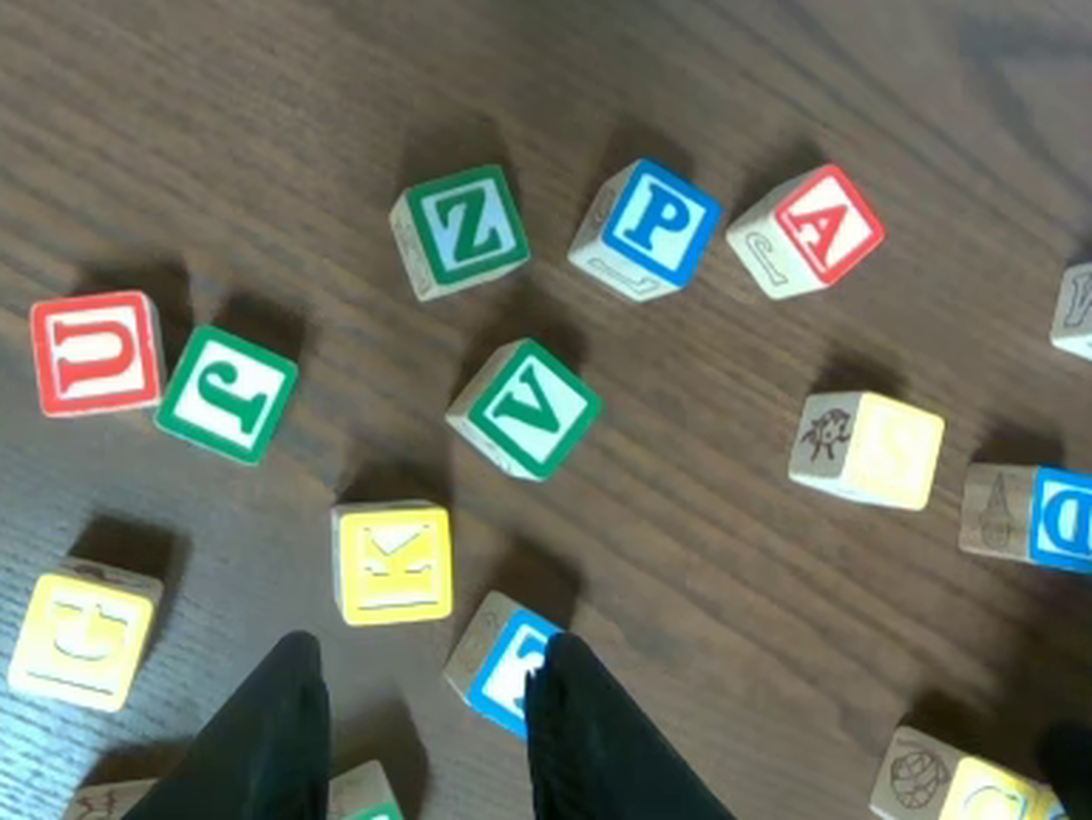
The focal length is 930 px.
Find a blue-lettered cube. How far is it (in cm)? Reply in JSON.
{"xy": [497, 668], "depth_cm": 25.5}
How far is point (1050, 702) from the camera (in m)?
0.319
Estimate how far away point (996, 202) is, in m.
0.330
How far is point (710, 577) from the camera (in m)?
0.300
